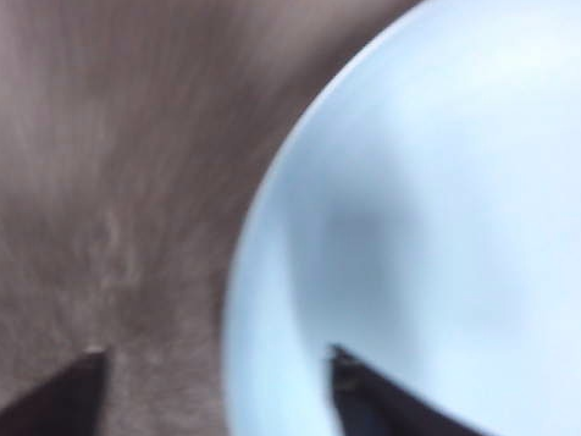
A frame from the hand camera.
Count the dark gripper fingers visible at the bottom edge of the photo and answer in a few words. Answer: Two gripper fingers.
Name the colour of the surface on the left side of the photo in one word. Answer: Brown
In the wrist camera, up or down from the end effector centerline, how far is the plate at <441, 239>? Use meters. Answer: up 0.016
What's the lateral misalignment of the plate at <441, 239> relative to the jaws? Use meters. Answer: right 0.068
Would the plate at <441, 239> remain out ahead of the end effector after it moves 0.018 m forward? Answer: yes
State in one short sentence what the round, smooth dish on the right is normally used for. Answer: It is normally used for holding or serving food.
